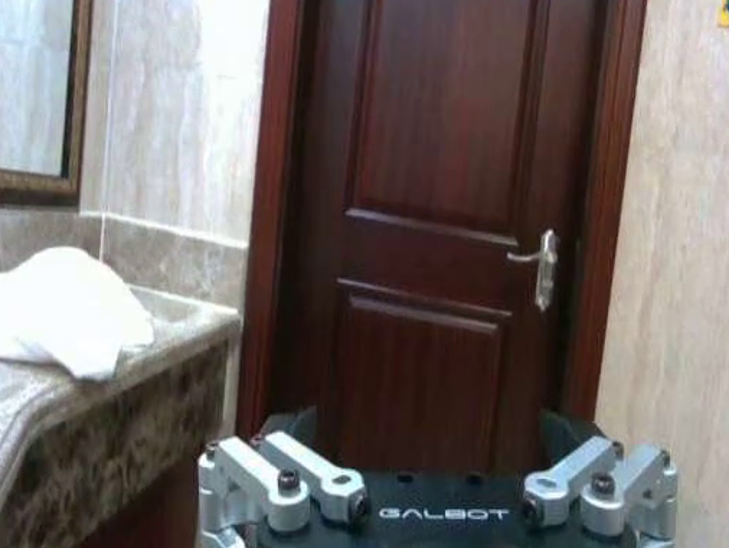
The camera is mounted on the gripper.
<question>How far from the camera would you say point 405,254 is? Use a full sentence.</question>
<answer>The camera's distance to point 405,254 comes out to 1161 millimeters.</answer>
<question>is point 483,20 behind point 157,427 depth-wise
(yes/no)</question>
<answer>Yes.</answer>
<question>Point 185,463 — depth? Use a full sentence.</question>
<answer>Along the camera's viewing axis, point 185,463 is 1023 millimeters out.</answer>
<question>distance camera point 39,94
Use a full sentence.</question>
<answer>The camera is separated from point 39,94 by 1179 millimeters.</answer>
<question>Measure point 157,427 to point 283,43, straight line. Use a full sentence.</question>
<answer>Taking depth into account, point 157,427 and point 283,43 are 648 millimeters apart.</answer>
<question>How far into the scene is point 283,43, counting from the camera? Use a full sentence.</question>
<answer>The camera is separated from point 283,43 by 1066 millimeters.</answer>
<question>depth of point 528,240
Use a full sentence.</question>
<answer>The estimated depth of point 528,240 from the camera is 1103 millimeters.</answer>
